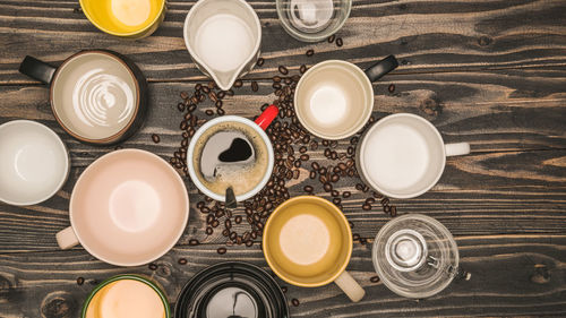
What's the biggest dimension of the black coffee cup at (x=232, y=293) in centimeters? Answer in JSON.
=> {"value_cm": 10.0}
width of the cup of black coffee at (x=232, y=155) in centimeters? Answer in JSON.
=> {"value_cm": 10.8}
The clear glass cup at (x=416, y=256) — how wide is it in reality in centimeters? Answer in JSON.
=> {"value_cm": 10.2}
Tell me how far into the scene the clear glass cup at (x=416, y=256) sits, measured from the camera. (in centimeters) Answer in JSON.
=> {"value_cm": 56.8}
